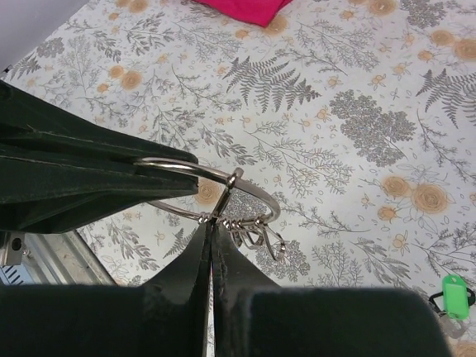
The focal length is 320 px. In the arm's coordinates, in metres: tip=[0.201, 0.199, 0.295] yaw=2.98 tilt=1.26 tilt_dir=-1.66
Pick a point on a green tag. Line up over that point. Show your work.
Green tag: pixel (454, 287)
Spot straight below the gripper: (265, 285)
Gap right in the picture ~ 0.212 m
Gap up in the picture ~ -0.007 m
Picture right, in the arm's axes = (cos(yaw), sin(yaw)) = (cos(2.98), sin(2.98)) = (-0.987, 0.161)
Picture up, in the arm's axes = (-sin(yaw), cos(yaw)) = (-0.161, -0.987)
Move = gap right * picture right + gap up * picture up = 0.212 * (-0.987, 0.161) + (-0.007) * (-0.161, -0.987) = (-0.208, 0.041) m
Goal = tip + move = (0.201, 0.199) + (-0.208, 0.041) = (-0.007, 0.240) m
Length of the move = sqrt((-0.208)**2 + 0.041**2) = 0.212 m
Lined up before the move (within 0.02 m)? 0.212 >= 0.02, so no
